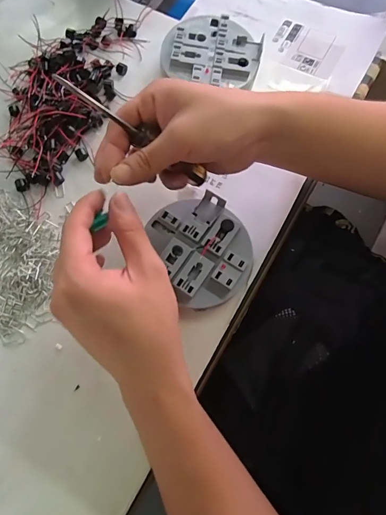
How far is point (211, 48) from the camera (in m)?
0.37
